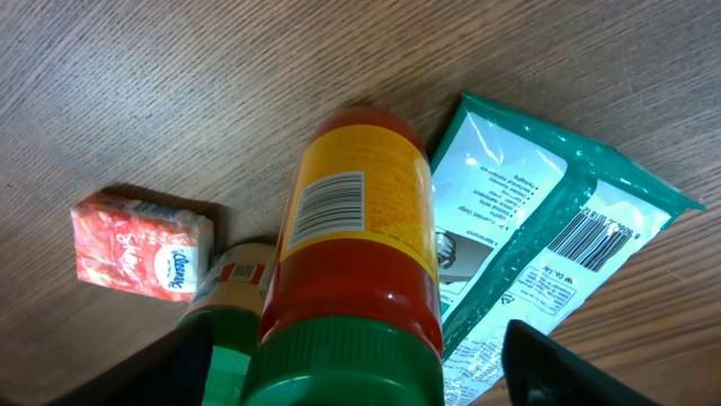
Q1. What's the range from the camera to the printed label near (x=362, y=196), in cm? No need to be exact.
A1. 10 centimetres

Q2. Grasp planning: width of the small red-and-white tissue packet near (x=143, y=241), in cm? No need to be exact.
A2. 8 centimetres

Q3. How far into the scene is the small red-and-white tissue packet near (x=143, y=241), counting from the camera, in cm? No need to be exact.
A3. 21 centimetres

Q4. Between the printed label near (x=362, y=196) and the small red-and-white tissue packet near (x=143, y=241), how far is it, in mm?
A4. 164 millimetres

